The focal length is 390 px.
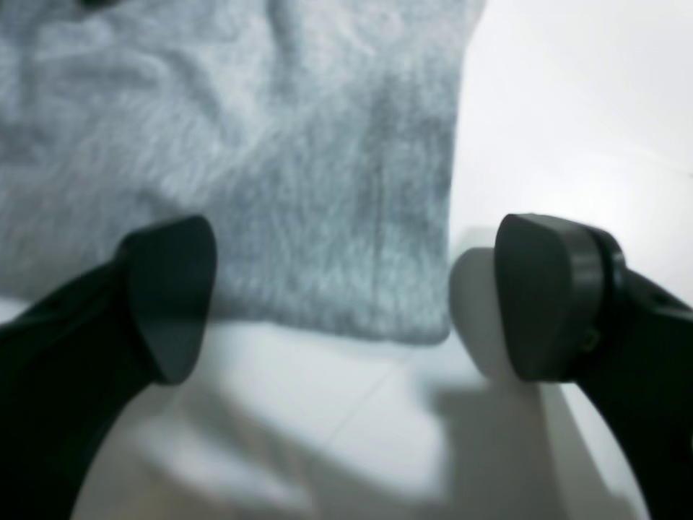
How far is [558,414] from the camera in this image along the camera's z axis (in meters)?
0.11

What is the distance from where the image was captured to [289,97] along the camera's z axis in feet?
0.43

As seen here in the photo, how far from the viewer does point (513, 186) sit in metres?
0.12

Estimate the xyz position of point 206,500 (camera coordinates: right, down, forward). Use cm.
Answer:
(-4.0, 6.8, 11.2)

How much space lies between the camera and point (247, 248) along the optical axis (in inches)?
4.78

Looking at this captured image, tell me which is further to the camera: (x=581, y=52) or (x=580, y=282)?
(x=581, y=52)

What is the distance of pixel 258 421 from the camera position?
11.3cm

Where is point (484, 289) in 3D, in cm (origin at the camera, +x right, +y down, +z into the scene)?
(4.2, 0.9, 11.6)

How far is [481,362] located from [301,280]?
5.7 centimetres

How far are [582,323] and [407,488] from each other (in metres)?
0.07

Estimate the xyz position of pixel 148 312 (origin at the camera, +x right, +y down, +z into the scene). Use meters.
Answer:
(-0.038, 0.010, 0.077)

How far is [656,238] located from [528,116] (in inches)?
2.11

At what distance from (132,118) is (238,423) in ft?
0.34

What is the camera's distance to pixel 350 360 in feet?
0.37

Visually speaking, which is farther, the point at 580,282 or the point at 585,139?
the point at 585,139

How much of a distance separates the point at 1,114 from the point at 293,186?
102 millimetres

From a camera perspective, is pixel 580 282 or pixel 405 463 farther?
pixel 405 463

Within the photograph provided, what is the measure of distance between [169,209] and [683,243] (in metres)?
0.15

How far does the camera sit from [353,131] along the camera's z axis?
0.415 ft

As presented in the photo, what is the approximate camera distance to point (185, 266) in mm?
89

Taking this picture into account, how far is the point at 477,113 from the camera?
127 mm
